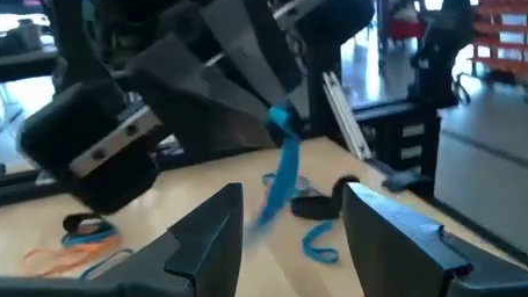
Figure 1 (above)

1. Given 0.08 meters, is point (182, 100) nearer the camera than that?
No
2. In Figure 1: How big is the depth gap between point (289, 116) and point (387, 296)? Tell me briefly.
The extra depth of point (289, 116) over point (387, 296) is 0.040 meters.
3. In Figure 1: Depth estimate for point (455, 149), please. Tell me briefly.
The picture puts point (455, 149) at a depth of 2.394 meters.
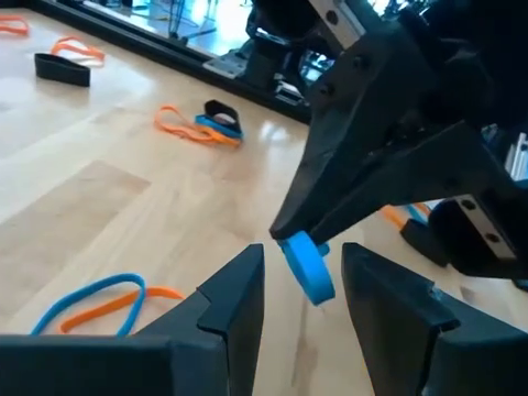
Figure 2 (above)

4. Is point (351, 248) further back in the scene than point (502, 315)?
No
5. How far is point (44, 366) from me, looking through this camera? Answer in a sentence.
From where the picture was taken, point (44, 366) is about 0.036 meters away.
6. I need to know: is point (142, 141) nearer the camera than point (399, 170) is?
No
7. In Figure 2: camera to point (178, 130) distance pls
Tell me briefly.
Point (178, 130) sits 0.374 meters from the camera.
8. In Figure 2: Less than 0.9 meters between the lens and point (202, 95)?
Yes
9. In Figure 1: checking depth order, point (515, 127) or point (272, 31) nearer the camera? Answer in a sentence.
Of point (515, 127) and point (272, 31), the shallower in depth is point (272, 31).
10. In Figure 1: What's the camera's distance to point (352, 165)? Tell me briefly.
The range from the camera to point (352, 165) is 0.526 meters.
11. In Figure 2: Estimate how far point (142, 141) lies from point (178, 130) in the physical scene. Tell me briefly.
Between point (178, 130) and point (142, 141), the distance is 0.048 meters.
